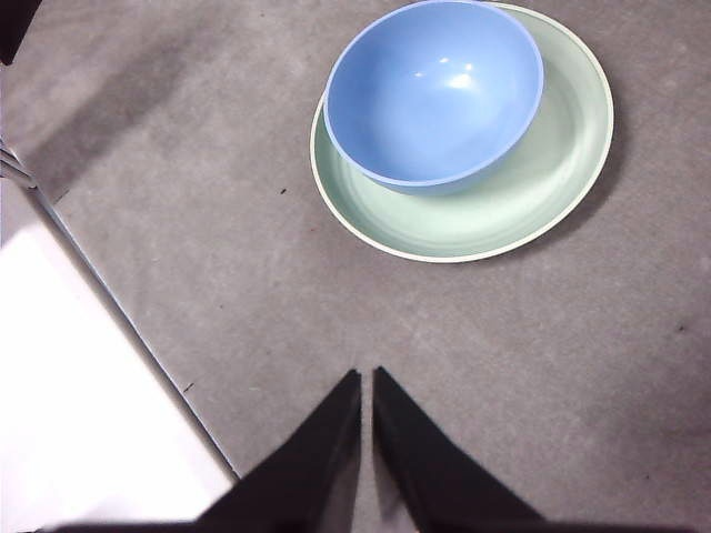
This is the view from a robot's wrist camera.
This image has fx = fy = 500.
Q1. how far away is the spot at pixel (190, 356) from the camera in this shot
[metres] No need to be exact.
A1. 0.36

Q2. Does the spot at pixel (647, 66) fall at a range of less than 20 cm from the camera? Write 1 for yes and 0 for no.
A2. 0

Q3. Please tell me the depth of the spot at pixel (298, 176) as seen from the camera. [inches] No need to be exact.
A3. 15

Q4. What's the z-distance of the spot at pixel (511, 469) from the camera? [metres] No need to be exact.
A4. 0.29

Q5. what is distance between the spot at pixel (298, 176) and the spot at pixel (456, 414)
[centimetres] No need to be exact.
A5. 21

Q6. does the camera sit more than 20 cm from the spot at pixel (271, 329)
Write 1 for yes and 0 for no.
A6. 1

